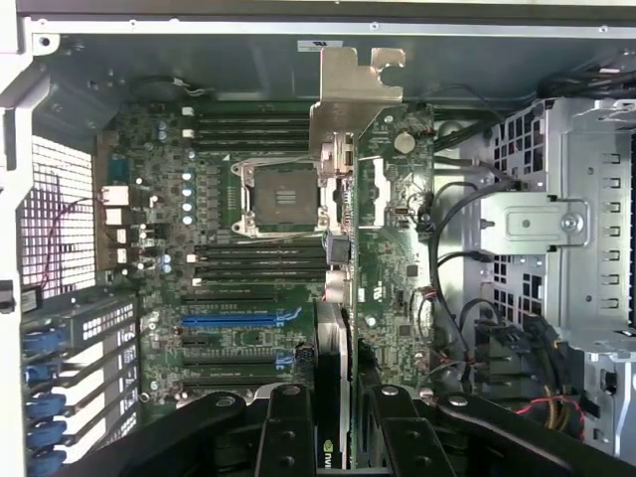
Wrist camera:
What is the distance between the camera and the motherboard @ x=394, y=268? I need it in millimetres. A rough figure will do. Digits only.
380
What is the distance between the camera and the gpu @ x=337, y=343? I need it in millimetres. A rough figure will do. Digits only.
135
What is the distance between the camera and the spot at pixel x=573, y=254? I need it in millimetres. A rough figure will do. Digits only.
305
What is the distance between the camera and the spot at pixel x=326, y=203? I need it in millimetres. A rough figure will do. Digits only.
367
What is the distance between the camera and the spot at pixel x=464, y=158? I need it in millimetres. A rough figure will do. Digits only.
397
